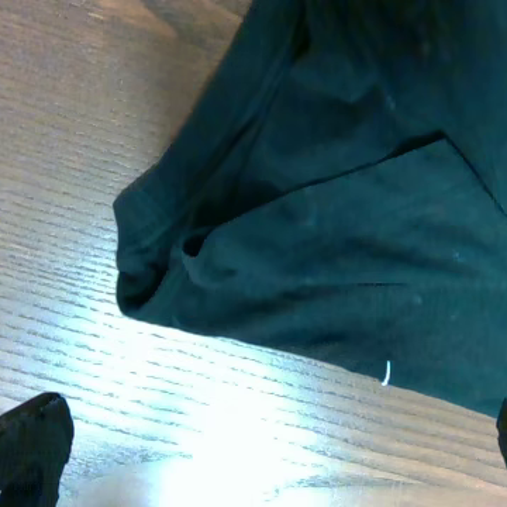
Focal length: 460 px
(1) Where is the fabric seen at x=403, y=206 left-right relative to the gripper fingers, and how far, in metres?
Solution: It comes to 0.054 metres right.
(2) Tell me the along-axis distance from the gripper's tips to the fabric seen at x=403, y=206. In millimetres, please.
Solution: Around 129 millimetres to go.
